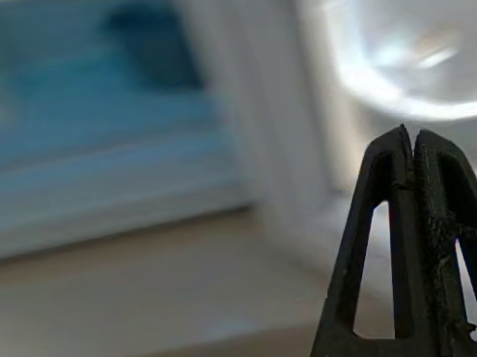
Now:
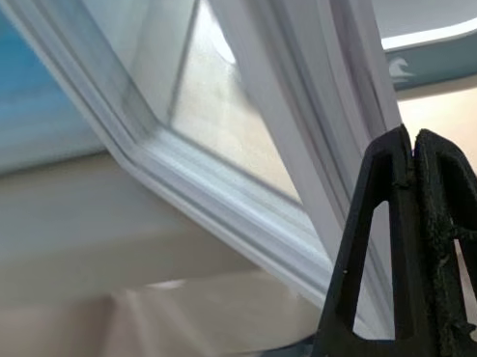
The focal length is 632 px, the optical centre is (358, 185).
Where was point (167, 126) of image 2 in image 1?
[337, 191]
